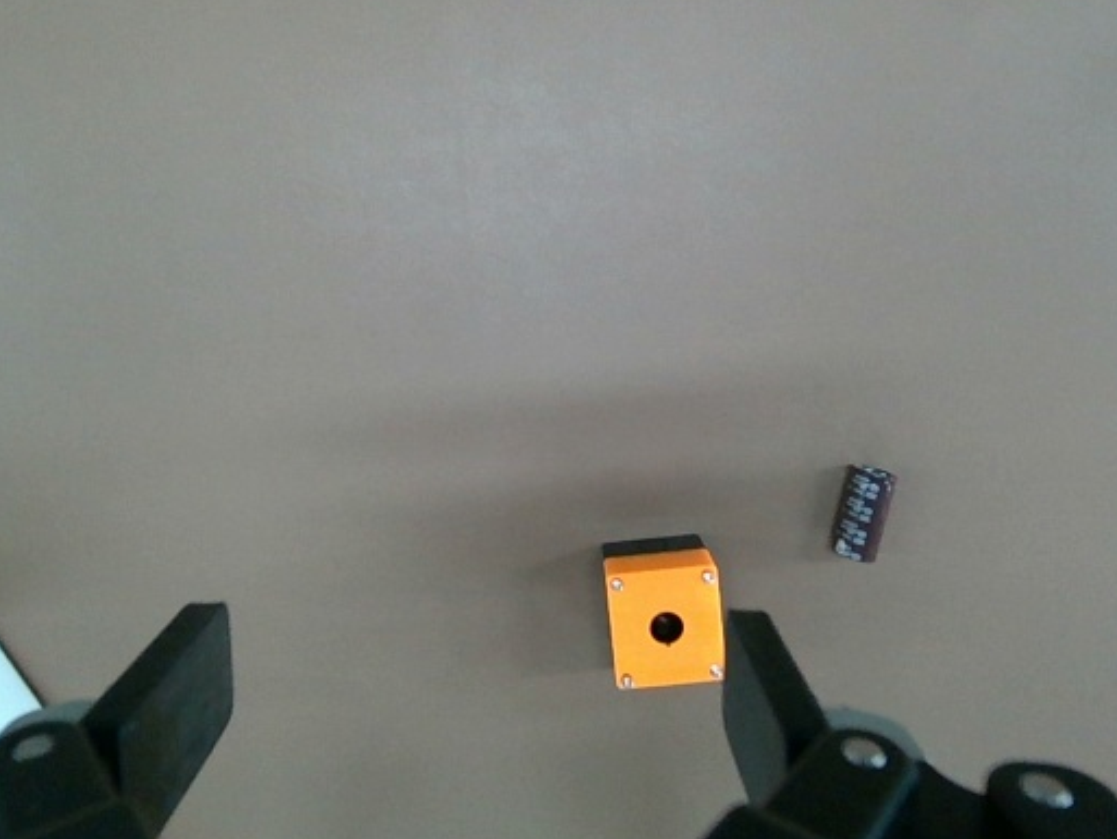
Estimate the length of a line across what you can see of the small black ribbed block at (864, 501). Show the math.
True size ≈ 6.4 cm
Opposite edges: (850, 558), (873, 467)
Apparent size = √((873 - 850)² + (558 - 467)²) = 94 px
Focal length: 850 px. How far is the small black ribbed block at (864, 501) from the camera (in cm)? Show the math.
Depth = focal length · true size / apparent size = 850 · 6.4 / 94 = 57.9 cm
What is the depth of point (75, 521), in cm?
60.9
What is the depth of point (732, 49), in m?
0.571
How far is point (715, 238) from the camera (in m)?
0.582
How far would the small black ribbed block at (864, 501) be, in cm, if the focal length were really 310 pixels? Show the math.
Depth = focal length · true size / apparent size = 310 · 6.4 / 94 = 21.1 cm
